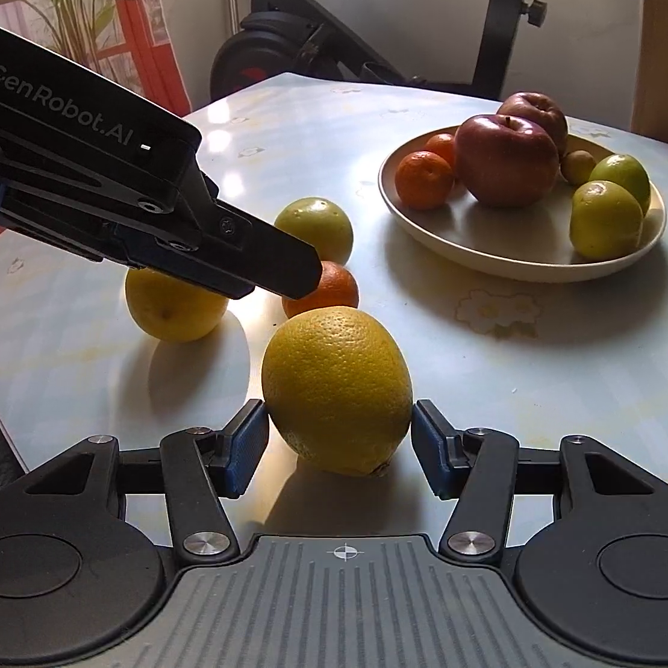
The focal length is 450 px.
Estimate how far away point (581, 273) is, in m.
0.202
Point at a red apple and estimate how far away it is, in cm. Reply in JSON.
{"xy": [506, 161], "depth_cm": 24.3}
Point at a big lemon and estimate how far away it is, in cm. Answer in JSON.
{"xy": [335, 380], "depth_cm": 11.5}
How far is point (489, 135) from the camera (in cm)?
24.4
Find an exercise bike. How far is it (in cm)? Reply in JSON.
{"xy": [288, 33], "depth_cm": 92.2}
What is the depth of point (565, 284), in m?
0.228
